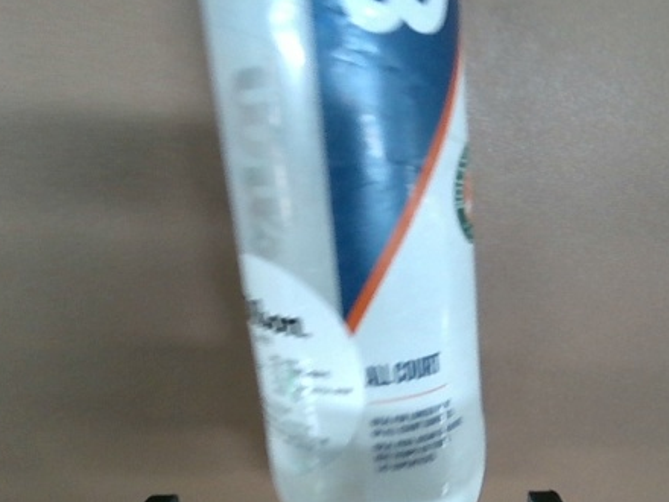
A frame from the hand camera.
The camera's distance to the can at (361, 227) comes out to 0.16 m.
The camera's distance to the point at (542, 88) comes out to 0.22 m.
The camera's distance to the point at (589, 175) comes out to 0.22 m.
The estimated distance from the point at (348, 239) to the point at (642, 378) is 0.16 m.
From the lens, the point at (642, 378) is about 0.24 m away.
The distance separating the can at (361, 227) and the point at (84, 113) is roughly 0.12 m.
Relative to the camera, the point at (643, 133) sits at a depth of 0.22 m.
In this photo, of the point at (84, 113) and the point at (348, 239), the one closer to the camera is the point at (348, 239).
